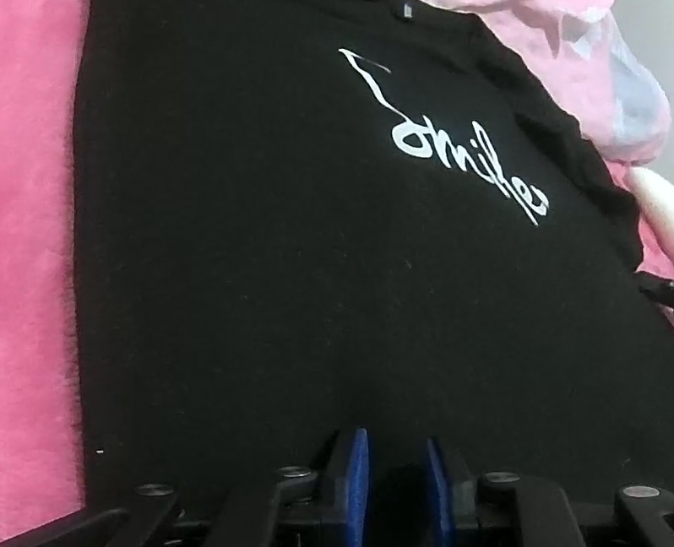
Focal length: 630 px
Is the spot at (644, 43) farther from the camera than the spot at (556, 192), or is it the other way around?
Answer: The spot at (644, 43)
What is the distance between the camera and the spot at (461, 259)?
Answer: 26.1 cm
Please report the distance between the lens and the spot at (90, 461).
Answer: 10.7 cm
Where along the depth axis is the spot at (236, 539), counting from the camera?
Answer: 8.3 cm
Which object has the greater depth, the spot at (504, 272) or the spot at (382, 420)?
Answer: The spot at (504, 272)
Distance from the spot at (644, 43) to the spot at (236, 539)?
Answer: 210.2 cm
